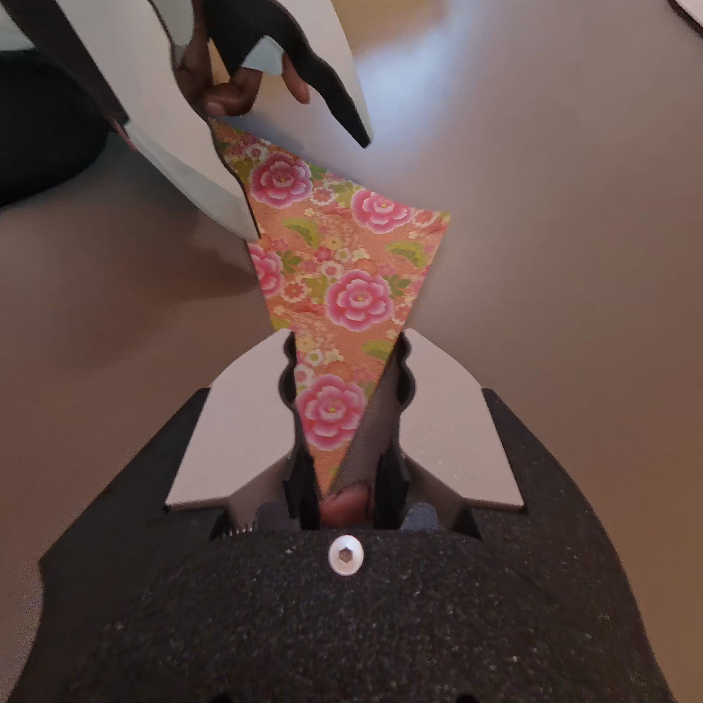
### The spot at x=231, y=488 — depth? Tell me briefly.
I'd estimate 0.064 metres.

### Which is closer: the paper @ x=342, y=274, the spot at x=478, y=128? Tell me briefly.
The paper @ x=342, y=274 is closer to the camera.

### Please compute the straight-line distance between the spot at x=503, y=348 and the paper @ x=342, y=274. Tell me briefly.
0.090 metres

